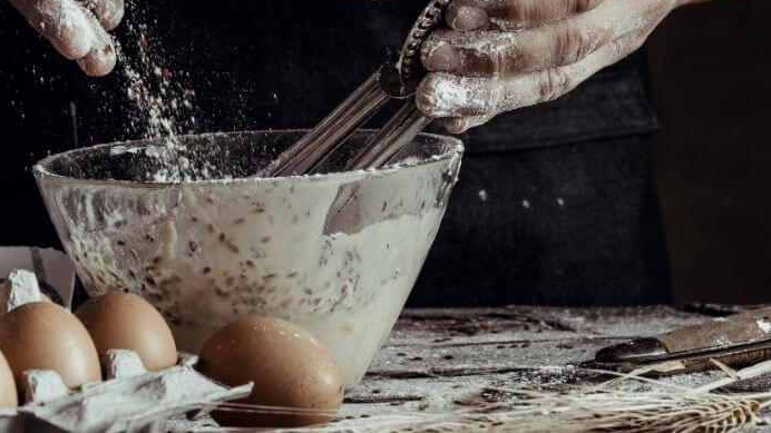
What's your best estimate of how long the bowl rim at (225, 181) is, in inches? Roughly is fine. Answer in JSON.
=> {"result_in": 8}
What depth would a depth sensor at the camera report for the bowl rim at (225, 181), in inches? Roughly is fine. Answer in JSON.
=> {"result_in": 31}
Find the depth of the stainless steel shaft at (330, 130). Answer in inches. Roughly is fine. Answer in JSON.
=> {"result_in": 34}
